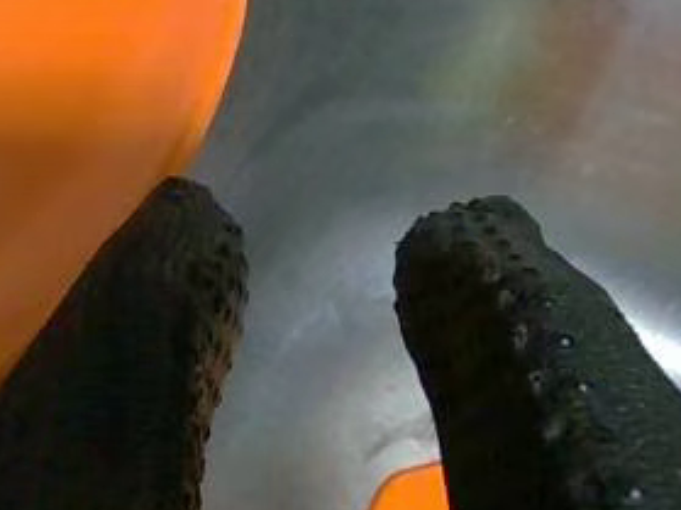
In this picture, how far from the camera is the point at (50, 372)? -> 2.7 in
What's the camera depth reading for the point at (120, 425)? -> 2.6 in
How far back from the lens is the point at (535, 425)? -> 2.9 in
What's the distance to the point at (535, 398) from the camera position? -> 2.9 in
